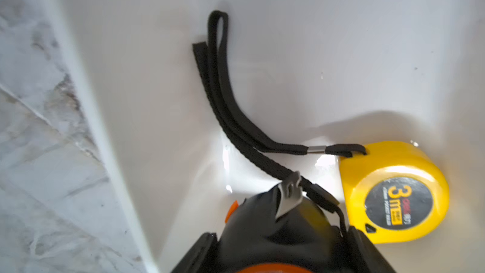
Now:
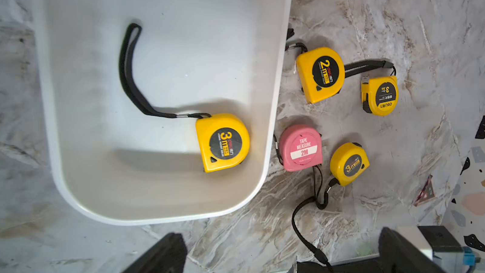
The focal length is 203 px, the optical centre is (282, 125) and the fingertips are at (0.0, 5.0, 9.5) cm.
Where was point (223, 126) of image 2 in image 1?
[393, 175]
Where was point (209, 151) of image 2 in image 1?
[363, 214]
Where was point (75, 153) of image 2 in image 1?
[167, 225]
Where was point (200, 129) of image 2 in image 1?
[349, 178]
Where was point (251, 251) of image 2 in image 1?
out of view
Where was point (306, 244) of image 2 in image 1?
out of view
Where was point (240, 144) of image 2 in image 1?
[428, 207]
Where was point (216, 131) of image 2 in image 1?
[379, 184]
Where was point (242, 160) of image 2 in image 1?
[430, 232]
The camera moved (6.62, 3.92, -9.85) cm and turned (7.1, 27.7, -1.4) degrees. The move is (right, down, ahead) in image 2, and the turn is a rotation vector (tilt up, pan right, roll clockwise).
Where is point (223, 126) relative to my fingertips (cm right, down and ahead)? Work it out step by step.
In image 1: (393, 175)
Lens distortion: small
With the camera's turn undone = (393, 175) rotated by (-7.1, -27.7, 1.4) degrees = (286, 196)
Shift in y = 196 - 126 = 70 px
Pixels from centre = 196 - 125 = 71 px
Depth = (focal length * move down - pixels from centre * move ahead) / shift = (203 * 3.92 - 71 * (-9.85)) / 70 = (795.76 - (-699.35)) / 70 = 1495.11 / 70 = 21.4 cm
Right of the camera = (x - centre x) * depth / focal length = (223 - 282) * 21.4 / 203 = -6.2 cm
Down from the camera = (y - centre y) * depth / focal length = (126 - 125) * 21.4 / 203 = 0.1 cm
Offset = (right, down, depth) - fingertips = (-6.2, 0.1, 21.4) - (0.0, 5.0, 9.5) = (-6.2, -4.9, 11.9) cm
Between the fingers? no
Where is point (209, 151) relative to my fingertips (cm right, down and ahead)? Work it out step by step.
In image 1: (363, 214)
Lens distortion: small
With the camera's turn undone = (363, 214) rotated by (-7.1, -27.7, 1.4) degrees = (260, 240)
Shift in y = 240 - 151 = 89 px
Pixels from centre = 240 - 125 = 115 px
Depth = (focal length * move down - pixels from centre * move ahead) / shift = (203 * 3.92 - 115 * (-9.85)) / 89 = (795.76 - (-1132.75)) / 89 = 1928.51 / 89 = 21.7 cm
Right of the camera: about -7.8 cm
Down from the camera: about 2.5 cm
Offset = (right, down, depth) - fingertips = (-7.8, 2.5, 21.7) - (0.0, 5.0, 9.5) = (-7.8, -2.5, 12.2) cm
Between the fingers? no
